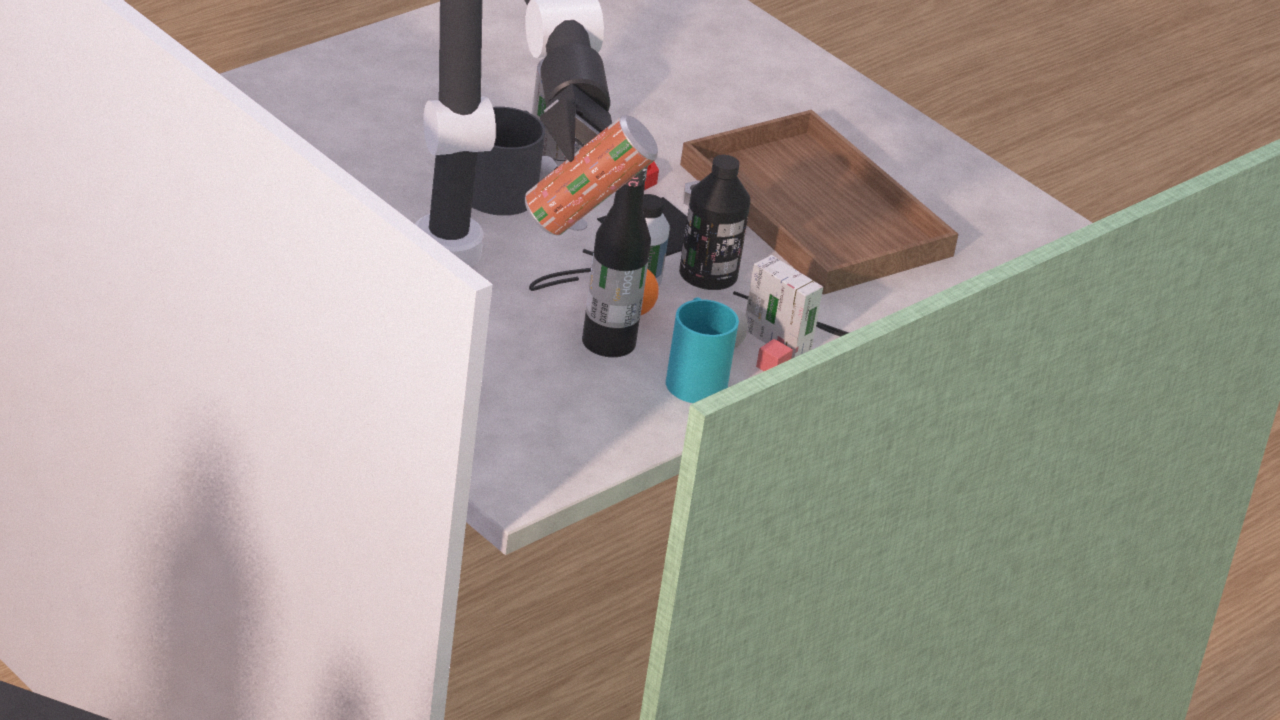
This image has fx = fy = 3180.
From one end to the other, the bottle @ (x=715, y=227) is roughly 0.5ft.
For the bottle @ (x=715, y=227), the width is 0.2ft.
A string stretched from the box @ (x=783, y=305) to the bottle @ (x=715, y=227) would measure 0.4ft.
